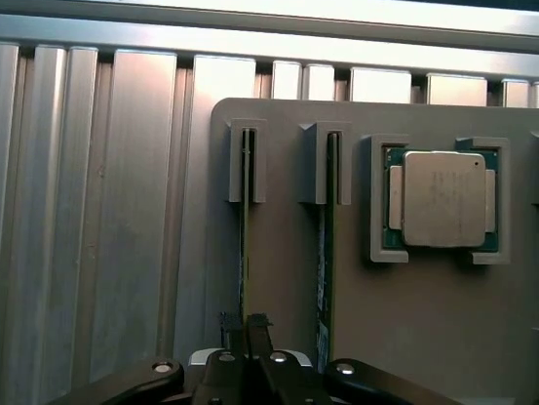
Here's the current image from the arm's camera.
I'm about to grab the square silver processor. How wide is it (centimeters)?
3.8 centimetres
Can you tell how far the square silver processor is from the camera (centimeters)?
17.0 centimetres
